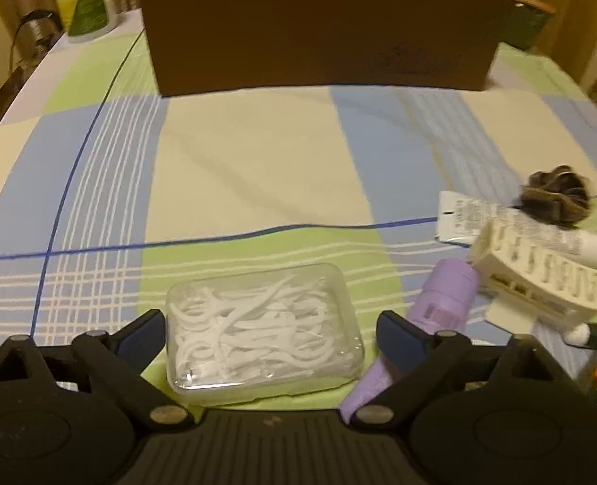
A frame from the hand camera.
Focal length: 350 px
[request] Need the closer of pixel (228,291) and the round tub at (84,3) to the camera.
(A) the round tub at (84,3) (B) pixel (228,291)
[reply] B
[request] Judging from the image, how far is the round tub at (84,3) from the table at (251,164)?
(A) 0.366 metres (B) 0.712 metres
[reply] A
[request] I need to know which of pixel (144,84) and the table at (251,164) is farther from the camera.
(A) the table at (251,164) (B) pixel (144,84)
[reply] B
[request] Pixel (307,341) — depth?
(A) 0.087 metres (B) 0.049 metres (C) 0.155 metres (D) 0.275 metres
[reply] C
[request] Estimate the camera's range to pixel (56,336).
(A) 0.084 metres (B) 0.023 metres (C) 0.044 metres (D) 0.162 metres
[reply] D
